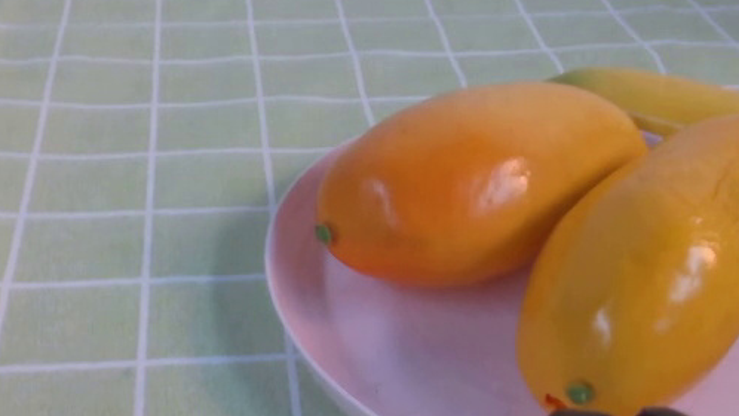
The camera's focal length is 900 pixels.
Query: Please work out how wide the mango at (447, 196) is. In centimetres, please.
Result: 6.5 cm.
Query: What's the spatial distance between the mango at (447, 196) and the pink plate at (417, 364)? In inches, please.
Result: 2.2 in.
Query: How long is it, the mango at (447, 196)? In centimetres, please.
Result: 11.1 cm.
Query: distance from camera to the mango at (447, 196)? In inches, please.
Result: 10.8 in.
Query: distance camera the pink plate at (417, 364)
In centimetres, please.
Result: 29.1 cm.
